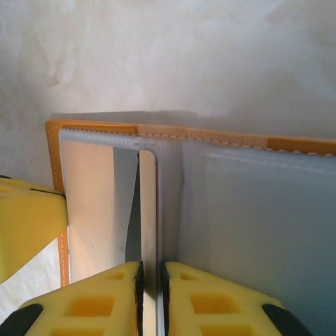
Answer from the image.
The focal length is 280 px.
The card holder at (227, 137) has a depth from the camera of 7.7 centimeters.
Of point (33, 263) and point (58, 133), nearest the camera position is point (58, 133).
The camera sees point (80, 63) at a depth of 10.6 centimeters.
